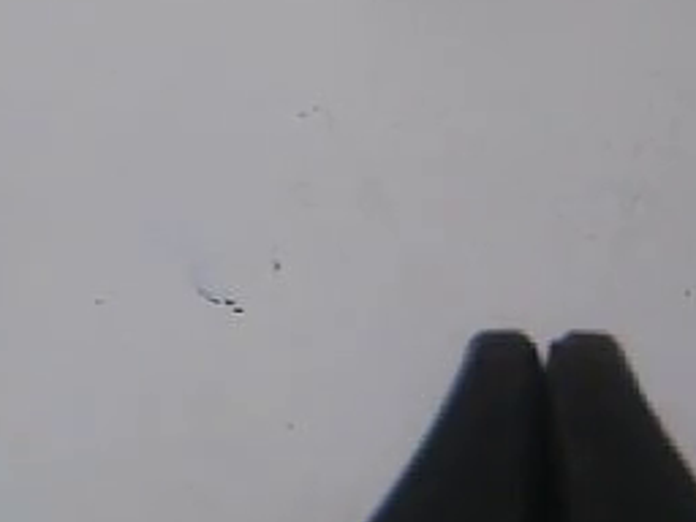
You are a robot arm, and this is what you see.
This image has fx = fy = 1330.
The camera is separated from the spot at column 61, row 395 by 32.5 centimeters.
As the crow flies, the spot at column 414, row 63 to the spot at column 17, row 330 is 13.6 centimeters.
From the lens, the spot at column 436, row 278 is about 33.8 centimeters away.
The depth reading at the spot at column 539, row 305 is 32.7 centimeters.
